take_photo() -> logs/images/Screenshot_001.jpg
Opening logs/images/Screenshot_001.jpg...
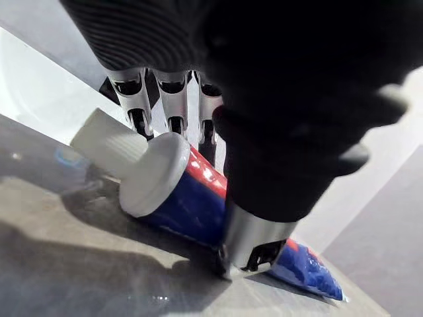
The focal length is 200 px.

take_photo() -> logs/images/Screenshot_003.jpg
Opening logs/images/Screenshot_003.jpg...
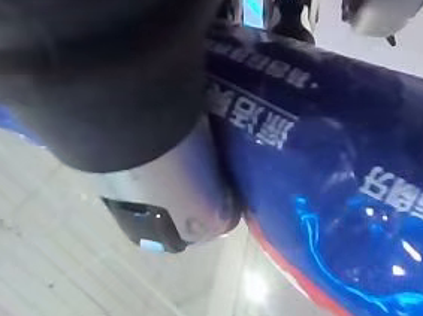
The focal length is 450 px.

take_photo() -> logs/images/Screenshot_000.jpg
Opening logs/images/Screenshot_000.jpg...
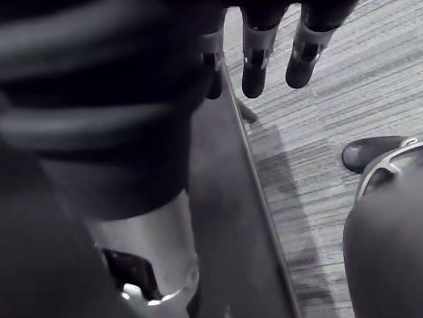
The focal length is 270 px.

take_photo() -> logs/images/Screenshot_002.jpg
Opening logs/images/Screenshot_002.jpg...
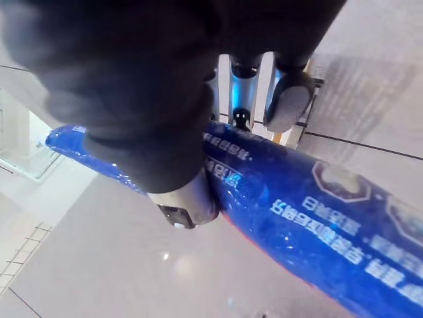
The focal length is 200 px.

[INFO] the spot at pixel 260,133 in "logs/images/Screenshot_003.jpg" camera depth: 9 centimetres
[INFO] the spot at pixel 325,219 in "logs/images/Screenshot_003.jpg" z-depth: 8 centimetres
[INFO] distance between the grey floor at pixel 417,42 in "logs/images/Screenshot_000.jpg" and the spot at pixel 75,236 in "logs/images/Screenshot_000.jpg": 63 centimetres
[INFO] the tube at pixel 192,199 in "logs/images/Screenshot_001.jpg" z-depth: 10 centimetres
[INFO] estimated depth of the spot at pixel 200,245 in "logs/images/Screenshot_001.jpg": 11 centimetres
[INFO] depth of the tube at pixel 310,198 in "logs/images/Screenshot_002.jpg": 8 centimetres
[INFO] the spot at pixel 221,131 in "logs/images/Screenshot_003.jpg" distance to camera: 9 centimetres
